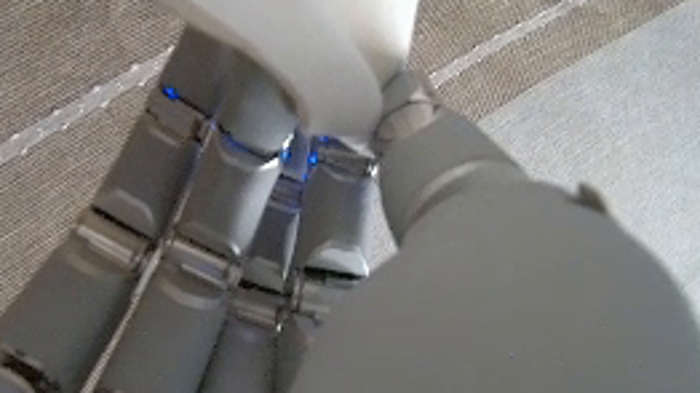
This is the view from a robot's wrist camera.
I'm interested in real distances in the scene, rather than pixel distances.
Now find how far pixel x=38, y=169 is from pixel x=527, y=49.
About 18.5 in.

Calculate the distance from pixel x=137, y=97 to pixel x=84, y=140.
Roughly 1.8 in.

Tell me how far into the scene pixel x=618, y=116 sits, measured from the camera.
I'd say 28.3 in.

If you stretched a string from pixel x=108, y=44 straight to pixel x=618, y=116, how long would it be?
My estimate is 21.9 in.

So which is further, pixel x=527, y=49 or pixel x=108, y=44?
I'd go with pixel x=527, y=49.

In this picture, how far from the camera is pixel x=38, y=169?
It's roughly 15.2 in from the lens.

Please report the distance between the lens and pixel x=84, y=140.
I'd estimate 15.8 in.

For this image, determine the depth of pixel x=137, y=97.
Roughly 16.6 in from the viewpoint.

